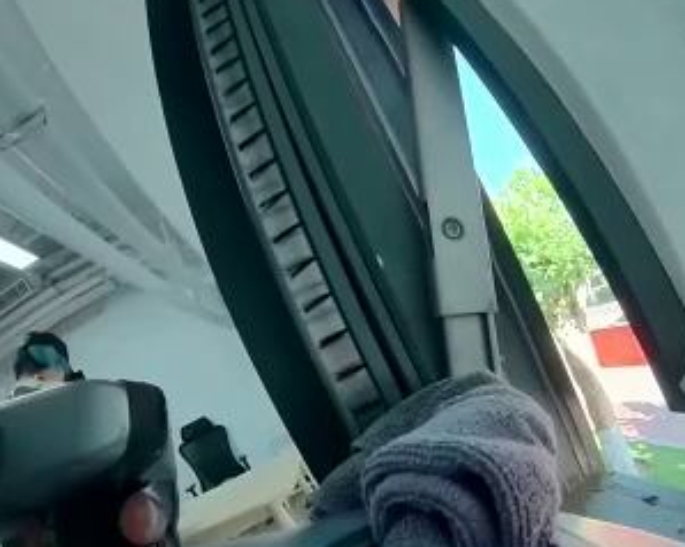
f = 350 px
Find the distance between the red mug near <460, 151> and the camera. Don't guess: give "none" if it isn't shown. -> none
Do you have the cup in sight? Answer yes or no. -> no
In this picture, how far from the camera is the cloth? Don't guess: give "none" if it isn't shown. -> It's 62 mm away.
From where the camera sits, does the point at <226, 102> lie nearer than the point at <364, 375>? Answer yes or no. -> no
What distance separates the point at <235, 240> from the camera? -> Around 171 mm.
